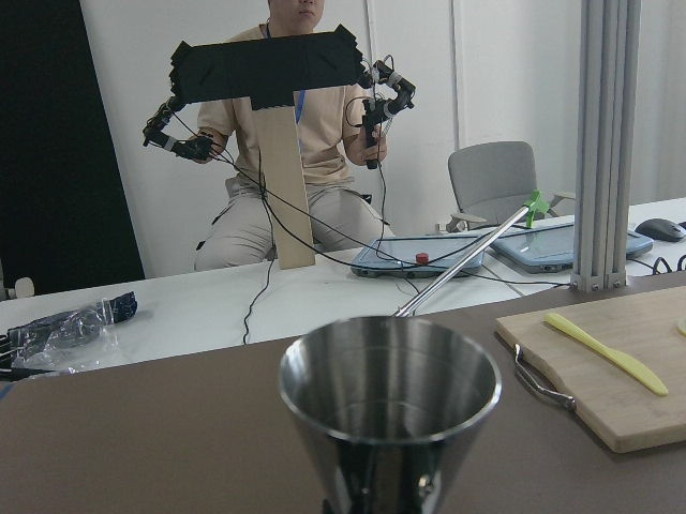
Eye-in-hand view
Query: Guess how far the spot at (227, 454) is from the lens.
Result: 0.46 metres
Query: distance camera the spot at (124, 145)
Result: 2.32 metres
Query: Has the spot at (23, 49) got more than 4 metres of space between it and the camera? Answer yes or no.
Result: no
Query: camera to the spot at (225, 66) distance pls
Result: 1.12 metres
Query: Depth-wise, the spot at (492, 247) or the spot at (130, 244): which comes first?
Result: the spot at (492, 247)
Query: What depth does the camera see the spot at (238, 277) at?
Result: 1.26 metres
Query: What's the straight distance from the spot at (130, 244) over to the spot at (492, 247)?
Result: 1.78 metres
